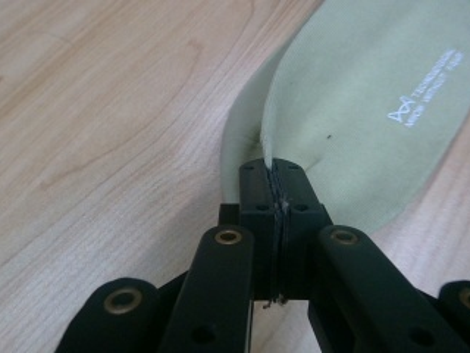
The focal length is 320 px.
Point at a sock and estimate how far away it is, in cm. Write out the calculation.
Pixel: (353, 105)
Edge pixels: (294, 38), (448, 145)
Apparent span = √((448 - 294)² + (145 - 38)²) = 188 px
True span ≈ 7.7 cm
Distance = focal length × true span / apparent span = 320 × 7.7 / 188 = 13.1 cm
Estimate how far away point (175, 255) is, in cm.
12.4
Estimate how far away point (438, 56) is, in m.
0.146
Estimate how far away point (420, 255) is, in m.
0.126
